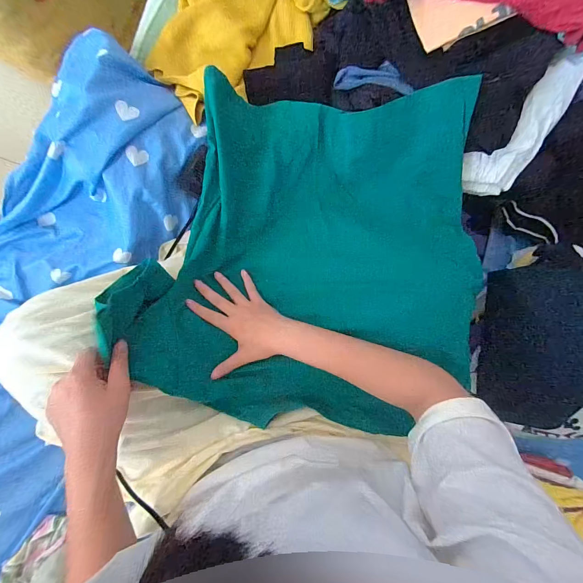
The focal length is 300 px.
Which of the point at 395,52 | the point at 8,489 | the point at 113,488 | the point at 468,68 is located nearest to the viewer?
the point at 113,488

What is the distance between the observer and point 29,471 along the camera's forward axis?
0.524 meters

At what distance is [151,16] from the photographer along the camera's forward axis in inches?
20.88

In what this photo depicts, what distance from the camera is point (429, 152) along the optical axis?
45.3 centimetres

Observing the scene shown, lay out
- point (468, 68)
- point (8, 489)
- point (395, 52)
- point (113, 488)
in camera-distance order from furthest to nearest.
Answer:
point (8, 489) → point (395, 52) → point (468, 68) → point (113, 488)

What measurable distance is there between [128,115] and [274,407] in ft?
1.566

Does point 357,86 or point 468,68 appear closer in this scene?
point 468,68

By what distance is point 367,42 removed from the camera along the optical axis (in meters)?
0.475

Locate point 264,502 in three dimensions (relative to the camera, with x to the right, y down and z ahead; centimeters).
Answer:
(-2.8, 22.1, 31.0)

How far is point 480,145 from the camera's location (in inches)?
17.13

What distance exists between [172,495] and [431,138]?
619 mm

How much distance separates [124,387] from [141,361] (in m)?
0.044

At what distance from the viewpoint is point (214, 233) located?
0.466 metres

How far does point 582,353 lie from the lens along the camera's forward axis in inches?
18.46

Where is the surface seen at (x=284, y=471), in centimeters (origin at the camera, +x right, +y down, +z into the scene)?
(-0.8, 21.8, 36.0)

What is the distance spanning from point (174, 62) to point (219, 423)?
1.953 ft

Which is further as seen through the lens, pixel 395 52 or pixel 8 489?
pixel 8 489

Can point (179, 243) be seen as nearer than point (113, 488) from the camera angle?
No

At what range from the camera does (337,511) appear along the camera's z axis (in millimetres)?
286

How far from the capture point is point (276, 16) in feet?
1.793

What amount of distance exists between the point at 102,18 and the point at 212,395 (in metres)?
0.978

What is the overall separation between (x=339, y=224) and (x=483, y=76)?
0.893 feet

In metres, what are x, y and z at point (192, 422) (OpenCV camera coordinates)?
(-0.142, 0.187, 0.424)
